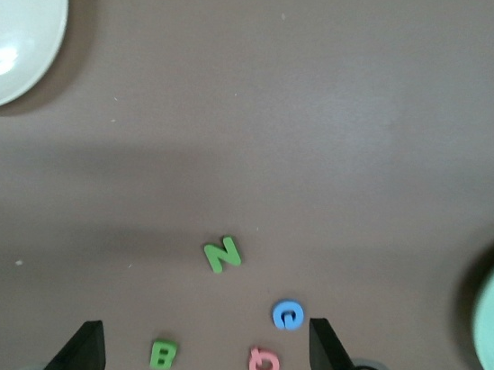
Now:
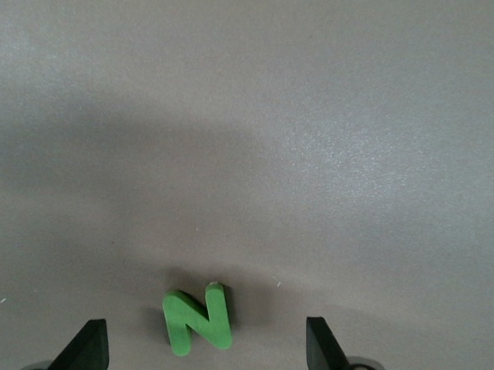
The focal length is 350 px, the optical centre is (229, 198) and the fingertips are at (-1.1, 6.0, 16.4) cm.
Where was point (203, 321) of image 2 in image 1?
[225, 254]
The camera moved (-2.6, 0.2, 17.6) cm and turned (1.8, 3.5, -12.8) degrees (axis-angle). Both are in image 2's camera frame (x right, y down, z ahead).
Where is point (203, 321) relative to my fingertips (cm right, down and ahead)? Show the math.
In image 1: (225, 254)
Lens distortion: small
Corrected for the turn = (225, 254) rotated by (-1.8, -3.5, 12.8) degrees = (190, 261)
Parallax in y = 261 - 321 = -60 px
Pixels from centre = 261 - 198 = 63 px
Depth = (focal length × move down - pixels from centre × move ahead) / parallax = (350 × 0.2 - 63 × 17.6) / (-60) = (70 - 1108.8) / (-60) = -1038.8 / (-60) = 17.3 cm
Right of the camera = (x - centre x) × depth / focal length = (203 - 229) × 17.3 / 350 = -1.3 cm
Down from the camera = (y - centre y) × depth / focal length = (321 - 198) × 17.3 / 350 = 6.1 cm
From the fingertips = (right, down, depth) - fingertips = (-1.3, 6.1, 17.3) - (-1.1, 6.0, 16.4) = (-0.2, 0.1, 0.9) cm
Between the fingers? maybe
